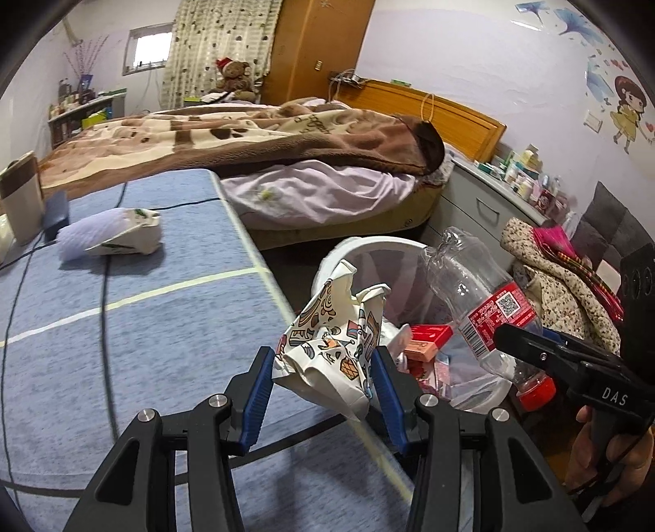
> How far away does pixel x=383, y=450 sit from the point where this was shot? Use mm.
144
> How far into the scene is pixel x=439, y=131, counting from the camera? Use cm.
106.2
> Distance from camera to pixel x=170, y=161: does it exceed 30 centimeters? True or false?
true
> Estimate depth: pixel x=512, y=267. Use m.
0.660
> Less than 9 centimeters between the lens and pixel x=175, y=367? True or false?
false
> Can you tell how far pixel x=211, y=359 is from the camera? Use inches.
6.4
